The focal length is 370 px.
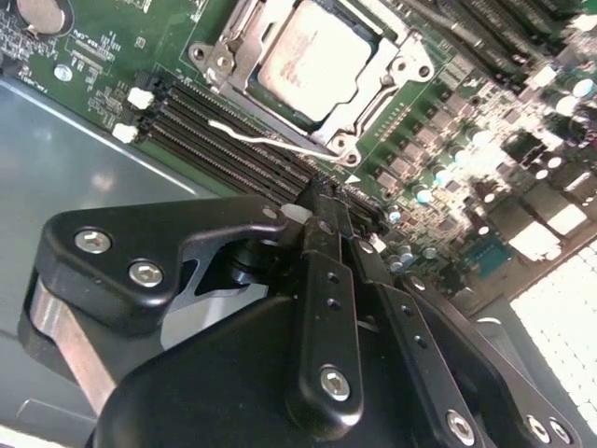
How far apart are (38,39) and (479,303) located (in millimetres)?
277

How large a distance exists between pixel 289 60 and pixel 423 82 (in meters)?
0.07

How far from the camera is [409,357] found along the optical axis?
7.6 centimetres

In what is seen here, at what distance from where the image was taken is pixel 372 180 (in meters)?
0.21

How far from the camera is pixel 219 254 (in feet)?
0.35

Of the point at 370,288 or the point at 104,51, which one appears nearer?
the point at 370,288

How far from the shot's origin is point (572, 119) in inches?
7.33

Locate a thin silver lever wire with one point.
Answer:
(261,141)

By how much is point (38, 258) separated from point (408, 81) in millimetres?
171

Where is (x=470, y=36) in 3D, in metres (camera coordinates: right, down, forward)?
(0.080, -0.086, 0.169)

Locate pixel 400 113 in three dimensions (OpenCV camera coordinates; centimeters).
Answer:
(5.4, -5.6, 19.0)

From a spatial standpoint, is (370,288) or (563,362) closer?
(370,288)

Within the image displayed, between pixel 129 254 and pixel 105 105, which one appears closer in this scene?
pixel 129 254

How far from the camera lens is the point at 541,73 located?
161mm

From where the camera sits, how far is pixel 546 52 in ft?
0.53

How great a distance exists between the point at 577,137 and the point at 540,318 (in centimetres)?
9.3

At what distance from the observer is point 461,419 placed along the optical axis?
6.6 centimetres

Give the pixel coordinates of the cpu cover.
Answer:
(402, 70)

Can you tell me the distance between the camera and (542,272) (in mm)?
201
